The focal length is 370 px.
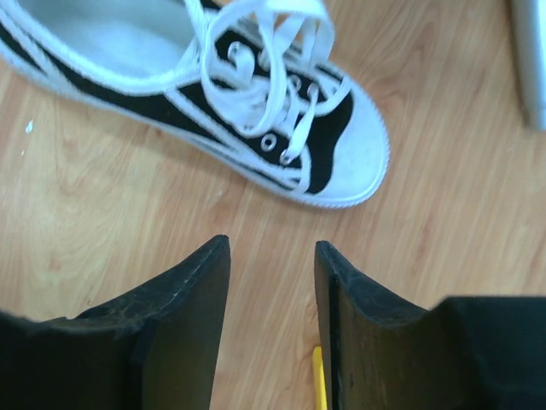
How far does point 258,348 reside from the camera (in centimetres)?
28.7

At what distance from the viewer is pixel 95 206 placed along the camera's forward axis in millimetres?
237

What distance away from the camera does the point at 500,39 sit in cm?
30.8

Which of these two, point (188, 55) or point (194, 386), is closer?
point (194, 386)

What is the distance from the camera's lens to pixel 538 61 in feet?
0.964

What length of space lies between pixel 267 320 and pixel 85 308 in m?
0.128

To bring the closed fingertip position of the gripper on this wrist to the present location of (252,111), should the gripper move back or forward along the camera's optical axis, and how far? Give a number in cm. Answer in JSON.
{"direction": "forward", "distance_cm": 3.5}

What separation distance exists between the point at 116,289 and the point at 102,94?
134 millimetres

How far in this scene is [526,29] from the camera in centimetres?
28.9

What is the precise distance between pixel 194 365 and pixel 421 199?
0.268 metres

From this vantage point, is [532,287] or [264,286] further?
[532,287]

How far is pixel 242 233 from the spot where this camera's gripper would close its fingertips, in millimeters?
121

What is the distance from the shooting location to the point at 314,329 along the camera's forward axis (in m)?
0.299

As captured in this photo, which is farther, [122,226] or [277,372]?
[277,372]

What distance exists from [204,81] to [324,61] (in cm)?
9.8

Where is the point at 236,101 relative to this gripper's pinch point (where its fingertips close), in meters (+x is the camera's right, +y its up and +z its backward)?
(-0.017, 0.067, -0.026)

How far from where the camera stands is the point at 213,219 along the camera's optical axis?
0.856 ft

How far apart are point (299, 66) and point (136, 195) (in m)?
0.133

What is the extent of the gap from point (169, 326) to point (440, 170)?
0.295 meters

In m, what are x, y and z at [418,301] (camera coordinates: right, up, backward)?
(0.132, -0.087, -0.327)

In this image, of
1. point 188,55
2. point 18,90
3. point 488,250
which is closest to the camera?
point 188,55

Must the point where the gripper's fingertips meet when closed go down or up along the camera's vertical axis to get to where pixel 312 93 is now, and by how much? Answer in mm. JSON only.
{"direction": "up", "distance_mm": 83}

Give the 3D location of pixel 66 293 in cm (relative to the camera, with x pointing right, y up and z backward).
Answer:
(-13.4, -5.7, -24.0)

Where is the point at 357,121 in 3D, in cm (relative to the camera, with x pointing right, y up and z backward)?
(5.5, 5.4, -23.6)

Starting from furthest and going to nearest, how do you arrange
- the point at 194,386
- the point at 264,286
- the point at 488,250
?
the point at 488,250 > the point at 264,286 > the point at 194,386

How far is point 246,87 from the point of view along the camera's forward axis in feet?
0.579

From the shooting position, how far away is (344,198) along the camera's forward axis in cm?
24.3
